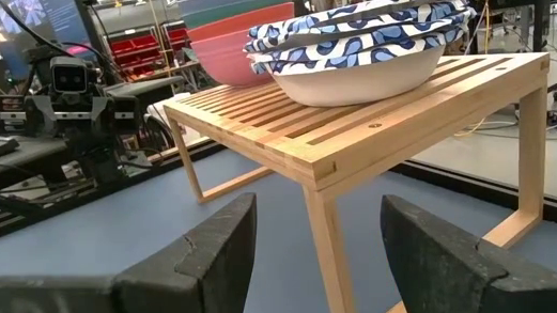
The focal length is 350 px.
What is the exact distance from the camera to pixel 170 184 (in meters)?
0.705

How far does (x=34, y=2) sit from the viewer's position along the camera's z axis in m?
1.074

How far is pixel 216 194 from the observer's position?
596 mm

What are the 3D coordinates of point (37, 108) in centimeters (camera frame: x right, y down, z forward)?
(-34.3, -6.9, 49.9)

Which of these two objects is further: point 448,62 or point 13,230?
point 13,230

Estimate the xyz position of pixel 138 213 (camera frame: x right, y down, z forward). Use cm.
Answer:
(-24.0, 9.7, 60.4)

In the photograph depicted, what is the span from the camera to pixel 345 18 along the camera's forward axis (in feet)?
0.722

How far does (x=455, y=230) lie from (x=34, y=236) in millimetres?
711

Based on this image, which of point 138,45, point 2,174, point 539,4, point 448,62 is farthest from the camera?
point 138,45

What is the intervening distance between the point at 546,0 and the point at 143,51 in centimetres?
419.5

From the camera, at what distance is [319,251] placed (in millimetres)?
225

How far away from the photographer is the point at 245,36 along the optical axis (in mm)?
424

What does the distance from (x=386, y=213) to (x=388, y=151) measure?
0.404 ft

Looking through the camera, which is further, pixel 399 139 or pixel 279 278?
pixel 279 278

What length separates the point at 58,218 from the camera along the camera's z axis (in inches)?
25.99

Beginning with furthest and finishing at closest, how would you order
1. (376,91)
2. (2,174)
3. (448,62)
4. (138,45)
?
(138,45) → (2,174) → (448,62) → (376,91)

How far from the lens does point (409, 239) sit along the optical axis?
0.082 meters

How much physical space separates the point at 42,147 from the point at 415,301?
128.0 cm

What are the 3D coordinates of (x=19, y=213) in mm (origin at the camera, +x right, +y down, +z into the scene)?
(-491, 108, 669)

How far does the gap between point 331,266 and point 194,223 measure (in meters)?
0.347

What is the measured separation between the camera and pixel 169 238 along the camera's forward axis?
0.497 m

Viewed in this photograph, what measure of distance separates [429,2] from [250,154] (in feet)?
0.527
